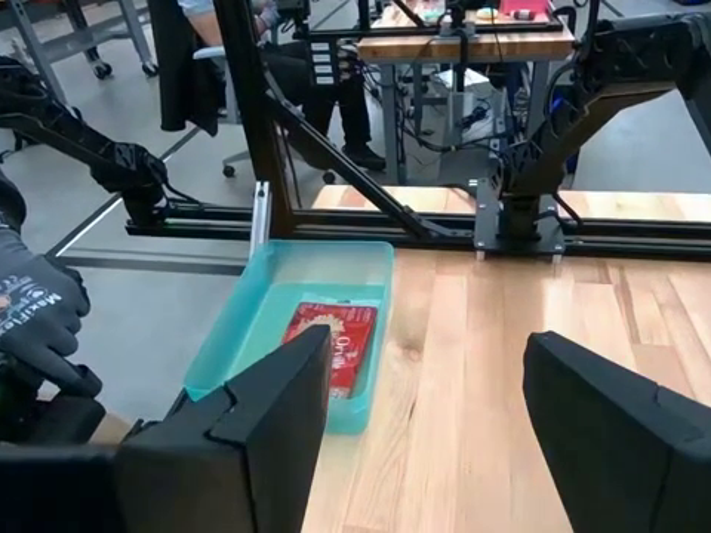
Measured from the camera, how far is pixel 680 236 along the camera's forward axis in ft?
2.181

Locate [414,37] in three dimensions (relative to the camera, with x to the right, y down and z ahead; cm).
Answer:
(22.2, -86.1, 178.7)

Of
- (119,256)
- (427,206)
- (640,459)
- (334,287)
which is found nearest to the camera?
(640,459)

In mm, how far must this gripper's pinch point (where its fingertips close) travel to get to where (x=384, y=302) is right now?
501

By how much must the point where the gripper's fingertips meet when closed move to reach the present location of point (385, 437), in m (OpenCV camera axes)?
(0.014, 0.154, 0.373)

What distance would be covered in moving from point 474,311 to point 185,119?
228.9 centimetres

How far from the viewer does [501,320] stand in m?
0.589

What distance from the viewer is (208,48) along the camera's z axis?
89.36 inches

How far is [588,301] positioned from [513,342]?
0.418 ft

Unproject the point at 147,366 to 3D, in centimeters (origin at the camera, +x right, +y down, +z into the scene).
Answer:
(-73.5, 35.5, 175.2)

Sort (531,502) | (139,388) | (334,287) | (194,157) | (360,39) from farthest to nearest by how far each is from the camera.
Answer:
1. (194,157)
2. (360,39)
3. (139,388)
4. (334,287)
5. (531,502)

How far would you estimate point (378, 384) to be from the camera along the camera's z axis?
0.534m

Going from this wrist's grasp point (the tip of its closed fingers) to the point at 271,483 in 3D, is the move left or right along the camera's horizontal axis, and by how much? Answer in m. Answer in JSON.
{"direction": "left", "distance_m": 0.029}

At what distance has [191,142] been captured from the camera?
11.023ft

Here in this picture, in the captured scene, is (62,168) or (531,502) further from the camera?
(62,168)

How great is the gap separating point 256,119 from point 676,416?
2.161 feet

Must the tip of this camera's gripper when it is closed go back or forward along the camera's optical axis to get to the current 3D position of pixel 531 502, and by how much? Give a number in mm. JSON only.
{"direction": "forward", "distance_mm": 304}

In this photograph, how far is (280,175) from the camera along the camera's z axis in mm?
710

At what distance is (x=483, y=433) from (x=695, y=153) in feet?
9.481

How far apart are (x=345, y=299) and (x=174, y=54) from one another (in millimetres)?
2115

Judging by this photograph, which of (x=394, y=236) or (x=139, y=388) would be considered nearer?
(x=394, y=236)

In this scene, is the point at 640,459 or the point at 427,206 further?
the point at 427,206

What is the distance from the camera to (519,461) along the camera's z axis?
17.44 inches

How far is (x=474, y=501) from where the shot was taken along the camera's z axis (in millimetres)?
420

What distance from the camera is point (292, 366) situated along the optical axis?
8.3cm

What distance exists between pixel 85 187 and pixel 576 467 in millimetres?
3396

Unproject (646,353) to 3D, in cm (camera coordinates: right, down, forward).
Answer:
(33.1, 9.8, 52.4)
